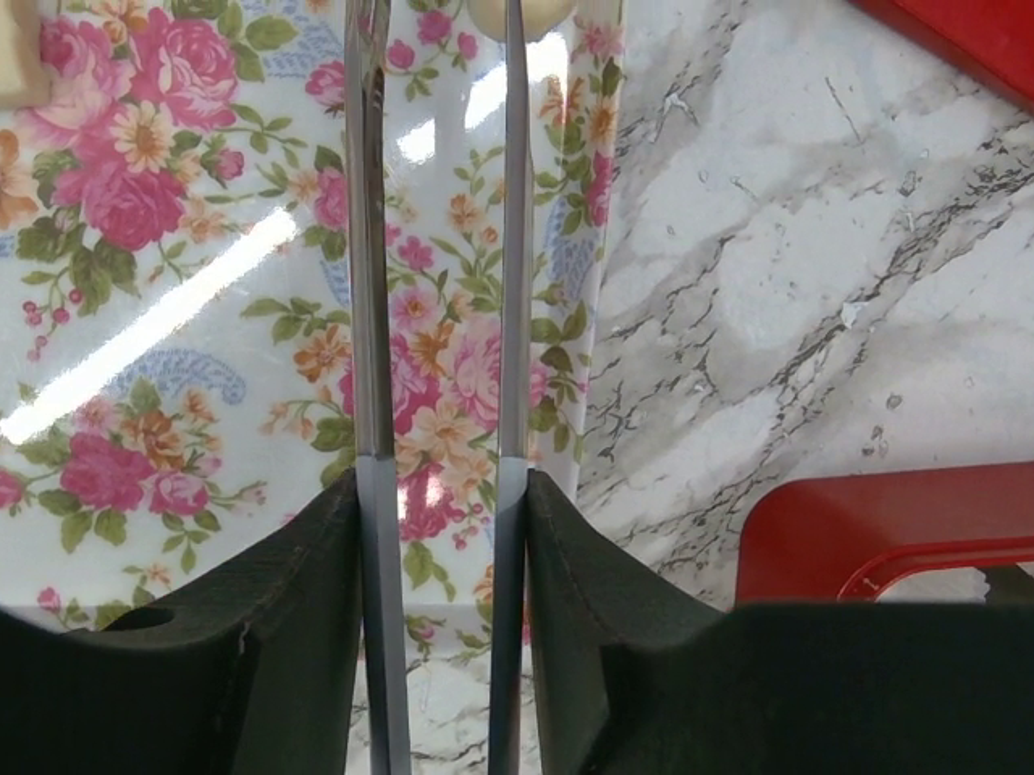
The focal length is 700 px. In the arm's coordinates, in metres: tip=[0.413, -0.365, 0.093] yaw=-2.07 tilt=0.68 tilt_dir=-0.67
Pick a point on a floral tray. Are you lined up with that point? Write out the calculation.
Floral tray: pixel (71, 399)
Where the gripper would land if lowered vertically: (424, 414)
Gap right in the image ≈ -0.101 m
Gap up in the image ≈ 0.008 m
Image right, in the arm's axes = (cos(yaw), sin(yaw)) = (cos(-2.07), sin(-2.07)) = (-0.479, -0.878)
Image up, in the arm's axes = (-sin(yaw), cos(yaw)) = (0.878, -0.479)
Move = gap right * image right + gap up * image up = -0.101 * (-0.479, -0.878) + 0.008 * (0.878, -0.479) = (0.055, 0.085) m
Goal = tip + move = (0.413, -0.365) + (0.055, 0.085) = (0.468, -0.280) m
Length of the move = sqrt(0.055^2 + 0.085^2) = 0.101 m
Lined up (within 0.02 m)? 0.101 >= 0.02, so no
